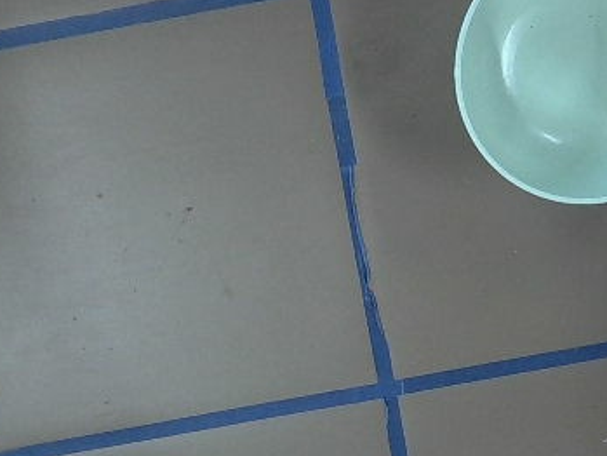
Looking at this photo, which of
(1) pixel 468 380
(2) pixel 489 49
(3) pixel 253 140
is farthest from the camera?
(1) pixel 468 380

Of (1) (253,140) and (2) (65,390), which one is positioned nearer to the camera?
(1) (253,140)

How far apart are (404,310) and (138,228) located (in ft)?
0.528

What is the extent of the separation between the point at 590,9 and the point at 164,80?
0.772 feet

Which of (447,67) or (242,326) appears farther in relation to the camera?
(242,326)

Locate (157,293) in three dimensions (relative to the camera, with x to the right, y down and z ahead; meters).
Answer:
(-0.085, 0.038, 0.480)

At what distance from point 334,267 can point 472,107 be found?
0.127m

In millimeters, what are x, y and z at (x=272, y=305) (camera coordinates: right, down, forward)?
(-18, 45, 479)

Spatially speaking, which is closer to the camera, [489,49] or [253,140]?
[489,49]

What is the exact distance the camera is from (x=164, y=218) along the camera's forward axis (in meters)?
0.469

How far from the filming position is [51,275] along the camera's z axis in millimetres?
480

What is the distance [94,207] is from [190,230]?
0.055 m

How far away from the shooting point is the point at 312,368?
0.488 m

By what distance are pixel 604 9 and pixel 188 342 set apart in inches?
11.88

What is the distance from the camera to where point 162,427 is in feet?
1.646

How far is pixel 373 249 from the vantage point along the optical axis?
0.468 metres

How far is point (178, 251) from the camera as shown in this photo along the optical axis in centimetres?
47.3

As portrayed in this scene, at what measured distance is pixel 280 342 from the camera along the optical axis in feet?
1.590

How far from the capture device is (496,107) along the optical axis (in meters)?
0.429

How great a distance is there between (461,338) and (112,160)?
0.227 meters

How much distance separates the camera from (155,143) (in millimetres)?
458

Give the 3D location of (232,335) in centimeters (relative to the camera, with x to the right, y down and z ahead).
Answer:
(-4.2, 6.3, 48.5)

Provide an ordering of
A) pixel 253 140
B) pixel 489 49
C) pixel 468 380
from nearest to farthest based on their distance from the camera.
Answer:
pixel 489 49 → pixel 253 140 → pixel 468 380
